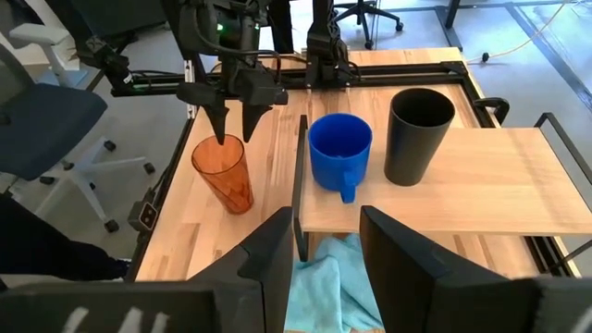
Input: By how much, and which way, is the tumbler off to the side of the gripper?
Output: Left 5.4 inches
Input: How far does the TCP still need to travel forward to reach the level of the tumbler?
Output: 14.4 inches
